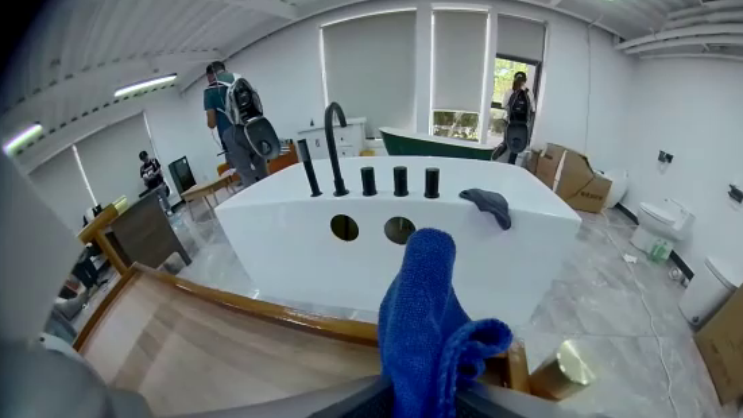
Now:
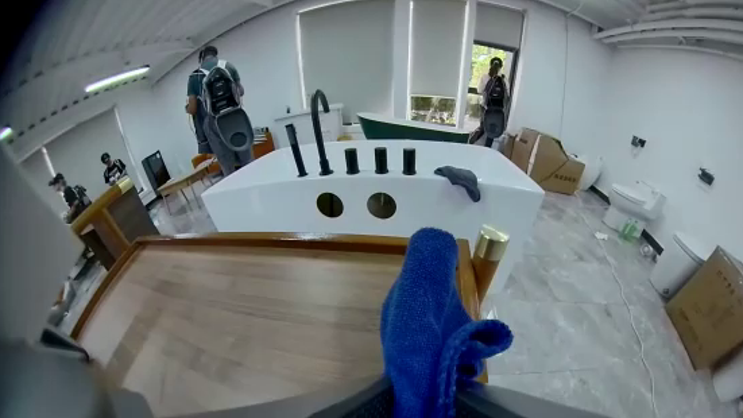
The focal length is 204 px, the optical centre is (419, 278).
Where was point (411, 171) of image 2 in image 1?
[434, 194]
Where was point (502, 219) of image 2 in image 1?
[532, 247]
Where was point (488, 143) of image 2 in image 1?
[512, 159]
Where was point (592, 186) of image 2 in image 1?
[618, 204]
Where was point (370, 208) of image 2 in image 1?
[387, 232]
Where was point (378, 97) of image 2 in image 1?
[400, 112]
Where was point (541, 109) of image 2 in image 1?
[565, 124]
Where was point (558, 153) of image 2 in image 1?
[585, 169]
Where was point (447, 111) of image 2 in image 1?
[469, 126]
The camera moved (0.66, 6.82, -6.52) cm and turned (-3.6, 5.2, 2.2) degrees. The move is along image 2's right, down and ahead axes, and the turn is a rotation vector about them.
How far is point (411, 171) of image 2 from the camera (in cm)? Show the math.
Same point in image 1: (434, 194)
Lens distortion: small
Corrected for the turn = (434, 194) rotated by (3.6, -5.2, -2.2) degrees = (412, 179)
Disparity in y = 179 - 171 = 8 px, too small to triangulate
Estimated depth ~ 64.6 cm
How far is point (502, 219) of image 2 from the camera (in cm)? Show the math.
Same point in image 1: (532, 247)
Lens distortion: too large to triangulate
Estimated depth ~ 72.1 cm
